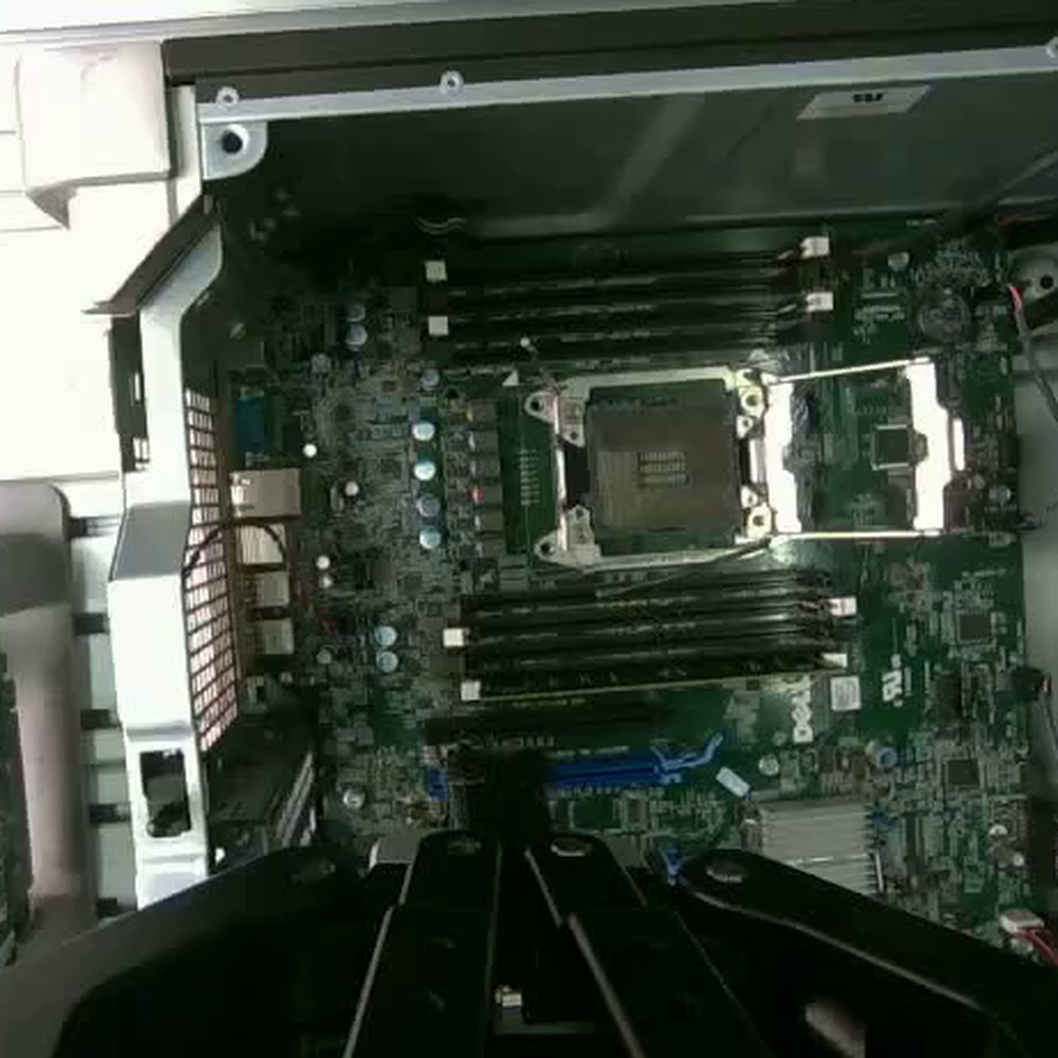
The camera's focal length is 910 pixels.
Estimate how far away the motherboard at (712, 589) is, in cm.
35.7
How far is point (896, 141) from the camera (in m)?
0.273
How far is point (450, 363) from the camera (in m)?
0.347
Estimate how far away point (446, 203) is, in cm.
30.7
